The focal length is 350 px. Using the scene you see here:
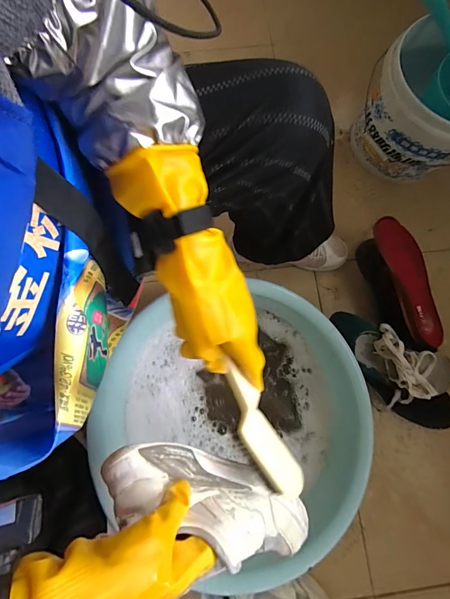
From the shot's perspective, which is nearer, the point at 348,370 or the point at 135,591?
the point at 135,591

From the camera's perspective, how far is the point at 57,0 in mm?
168

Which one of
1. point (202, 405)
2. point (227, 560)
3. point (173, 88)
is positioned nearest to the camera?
point (173, 88)

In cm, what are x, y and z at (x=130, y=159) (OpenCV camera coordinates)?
(-7.3, -10.9, 25.2)

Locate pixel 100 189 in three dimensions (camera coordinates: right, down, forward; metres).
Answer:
(-0.129, -0.117, 0.345)

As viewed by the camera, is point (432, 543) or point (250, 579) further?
point (432, 543)

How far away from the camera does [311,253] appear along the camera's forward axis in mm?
704

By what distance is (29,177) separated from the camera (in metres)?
0.191

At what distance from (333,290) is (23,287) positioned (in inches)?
25.71

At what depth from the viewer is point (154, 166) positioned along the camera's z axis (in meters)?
0.252

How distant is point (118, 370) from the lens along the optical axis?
676 millimetres

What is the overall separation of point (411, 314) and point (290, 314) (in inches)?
9.45

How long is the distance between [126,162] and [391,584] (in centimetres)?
84.9

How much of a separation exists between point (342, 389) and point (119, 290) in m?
0.446

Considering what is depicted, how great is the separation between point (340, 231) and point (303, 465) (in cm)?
46.2

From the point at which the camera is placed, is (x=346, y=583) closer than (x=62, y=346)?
No

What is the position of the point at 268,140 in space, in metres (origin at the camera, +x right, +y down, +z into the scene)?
(0.042, -0.157, 0.320)

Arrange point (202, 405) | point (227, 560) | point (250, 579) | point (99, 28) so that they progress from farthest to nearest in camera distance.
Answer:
1. point (202, 405)
2. point (250, 579)
3. point (227, 560)
4. point (99, 28)

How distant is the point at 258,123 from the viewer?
31.3cm

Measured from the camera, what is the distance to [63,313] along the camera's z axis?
288 millimetres

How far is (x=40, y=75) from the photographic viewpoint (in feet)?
0.648

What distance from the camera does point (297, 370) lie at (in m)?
0.694

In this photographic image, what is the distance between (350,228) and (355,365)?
32.6 centimetres
